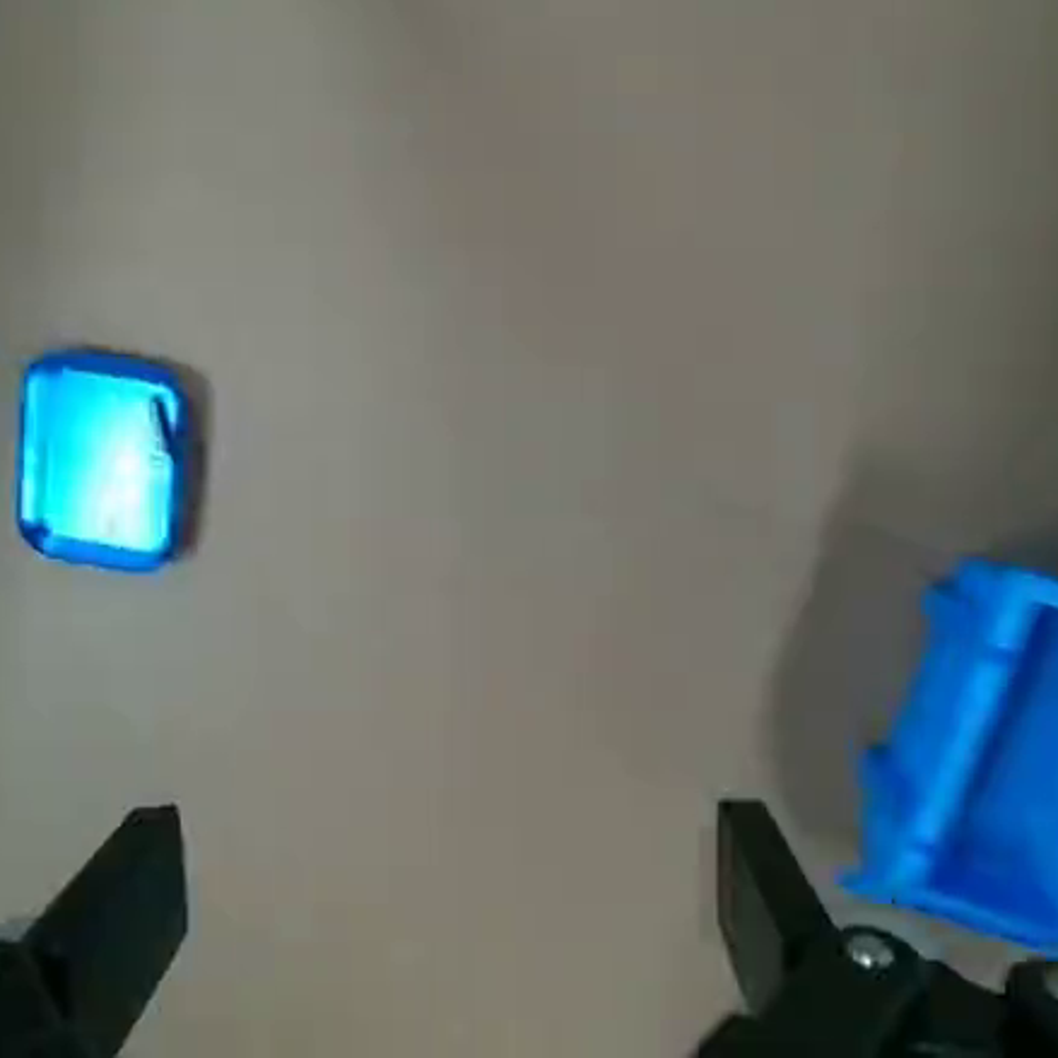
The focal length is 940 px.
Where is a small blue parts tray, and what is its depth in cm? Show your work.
Location: (107, 432)
Edges: (100, 563), (113, 354)
Apparent size = sqrt((113 - 100)^2 + (563 - 354)^2) = 209 px
Actual size: about 10.9 cm
Distance from the camera = focal length * actual size / apparent size = 940 * 10.9 / 209 = 49.0 cm
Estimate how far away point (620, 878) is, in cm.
48.9
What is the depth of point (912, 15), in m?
0.407
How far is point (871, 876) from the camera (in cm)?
43.3
